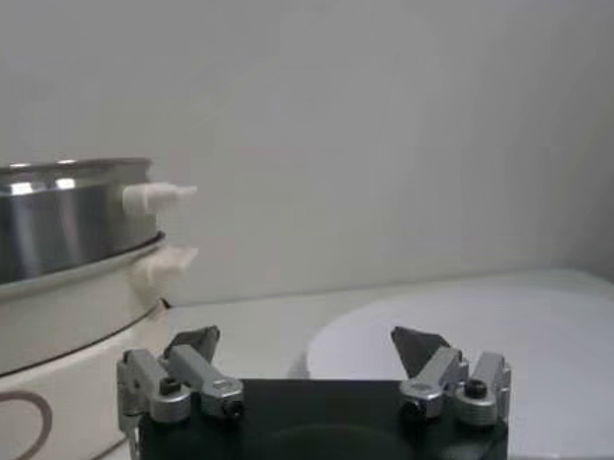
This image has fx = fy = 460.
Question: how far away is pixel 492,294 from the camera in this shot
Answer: Roughly 55.4 cm.

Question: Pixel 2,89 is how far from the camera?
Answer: About 68.0 cm from the camera.

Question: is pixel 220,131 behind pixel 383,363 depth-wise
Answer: yes

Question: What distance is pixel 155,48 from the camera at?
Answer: It's 66.8 cm away.

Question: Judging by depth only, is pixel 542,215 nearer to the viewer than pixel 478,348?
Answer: no

